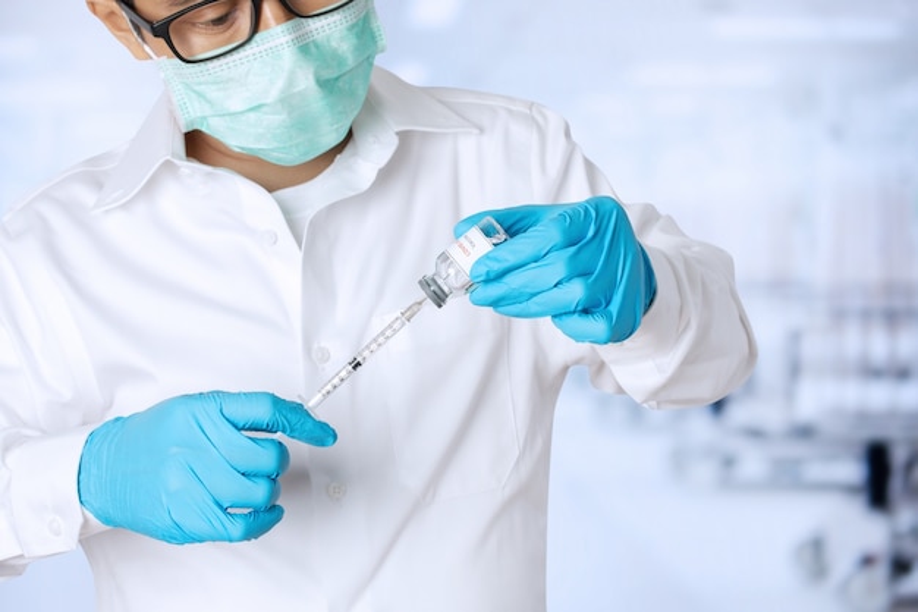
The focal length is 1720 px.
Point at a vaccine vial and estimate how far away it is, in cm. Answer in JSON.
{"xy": [461, 261], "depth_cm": 112.8}
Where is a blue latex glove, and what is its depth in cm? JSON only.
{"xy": [194, 465], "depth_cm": 113.3}
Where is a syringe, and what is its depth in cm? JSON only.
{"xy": [365, 352], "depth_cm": 117.2}
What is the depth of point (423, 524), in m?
1.231
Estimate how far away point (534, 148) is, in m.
1.304
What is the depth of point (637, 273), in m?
1.133
